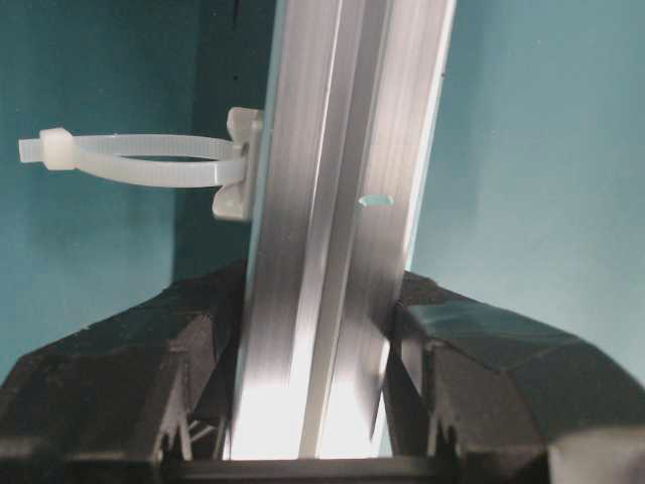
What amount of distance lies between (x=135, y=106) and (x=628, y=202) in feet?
0.439

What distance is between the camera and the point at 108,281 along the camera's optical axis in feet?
0.572

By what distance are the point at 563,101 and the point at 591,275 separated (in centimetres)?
5.0

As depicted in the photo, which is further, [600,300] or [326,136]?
[600,300]

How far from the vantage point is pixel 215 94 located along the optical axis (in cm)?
16.0

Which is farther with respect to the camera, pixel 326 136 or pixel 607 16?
pixel 607 16

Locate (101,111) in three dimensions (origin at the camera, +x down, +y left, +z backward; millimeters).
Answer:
(-32, 53, -161)

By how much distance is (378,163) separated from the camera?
0.114 metres

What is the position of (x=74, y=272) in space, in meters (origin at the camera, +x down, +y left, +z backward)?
(0.009, 0.064, -0.174)

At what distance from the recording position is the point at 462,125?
6.67 inches

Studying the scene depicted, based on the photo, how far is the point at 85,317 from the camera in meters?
0.176

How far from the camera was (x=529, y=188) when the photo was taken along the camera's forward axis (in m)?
0.175

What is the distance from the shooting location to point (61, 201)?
168 millimetres

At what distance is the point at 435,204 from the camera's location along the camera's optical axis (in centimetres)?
17.5

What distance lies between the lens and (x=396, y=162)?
0.115 metres

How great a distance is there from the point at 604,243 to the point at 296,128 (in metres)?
0.110

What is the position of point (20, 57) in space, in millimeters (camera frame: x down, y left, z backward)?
(-44, 72, -157)

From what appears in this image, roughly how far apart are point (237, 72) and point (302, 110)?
0.054m

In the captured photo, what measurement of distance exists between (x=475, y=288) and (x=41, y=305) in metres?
0.121

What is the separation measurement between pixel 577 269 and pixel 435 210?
0.147ft

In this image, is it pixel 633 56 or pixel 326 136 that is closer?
pixel 326 136
